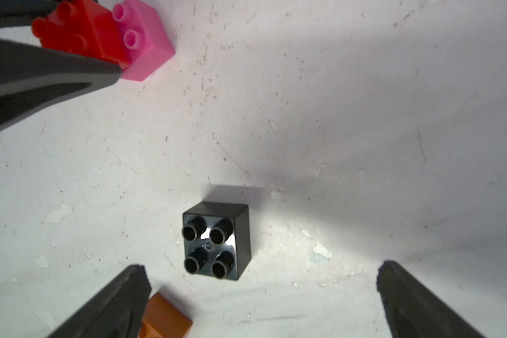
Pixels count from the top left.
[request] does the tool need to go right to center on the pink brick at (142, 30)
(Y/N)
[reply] N
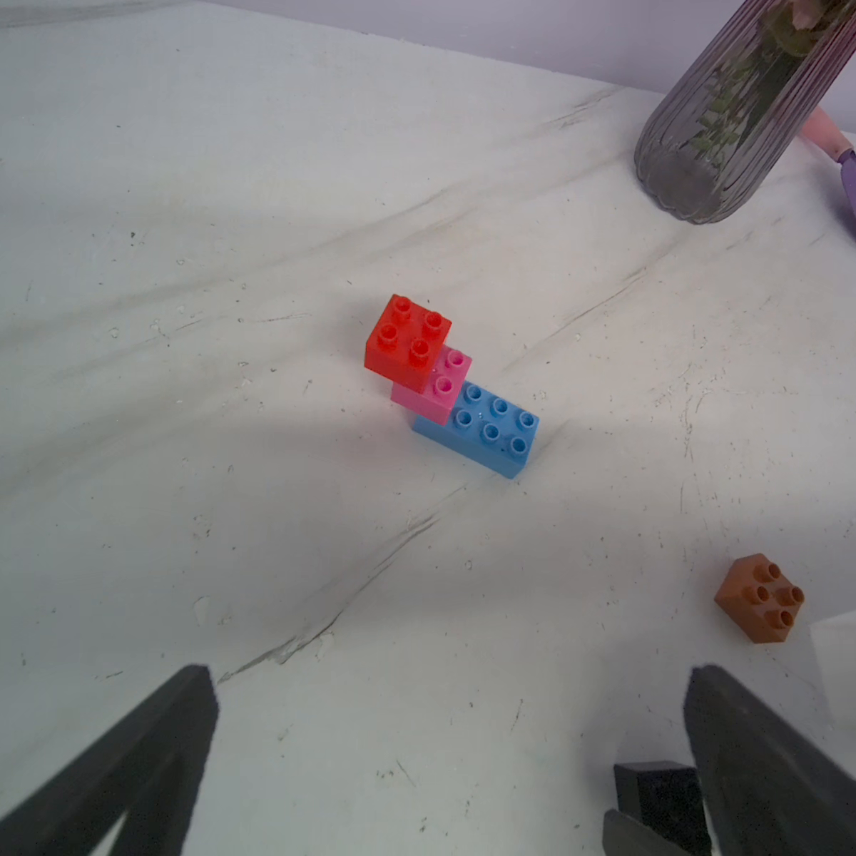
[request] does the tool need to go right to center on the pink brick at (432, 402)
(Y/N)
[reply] N
